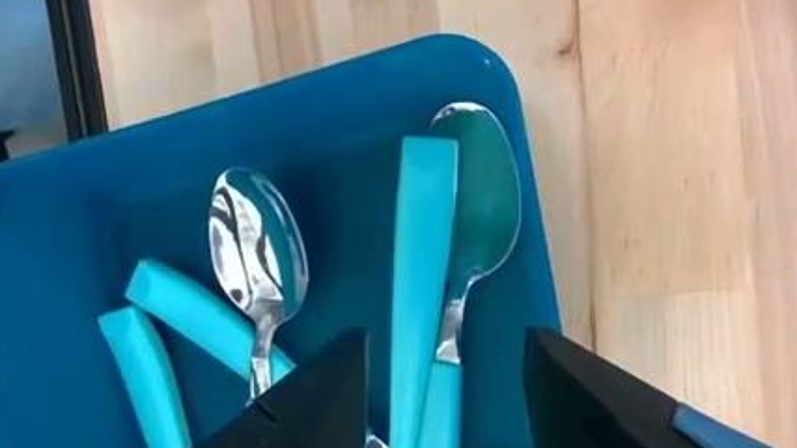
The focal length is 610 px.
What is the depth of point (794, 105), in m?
0.183
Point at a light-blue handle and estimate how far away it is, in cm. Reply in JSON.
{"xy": [133, 340], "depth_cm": 23.4}
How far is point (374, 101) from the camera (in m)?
0.186
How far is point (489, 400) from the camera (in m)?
0.215
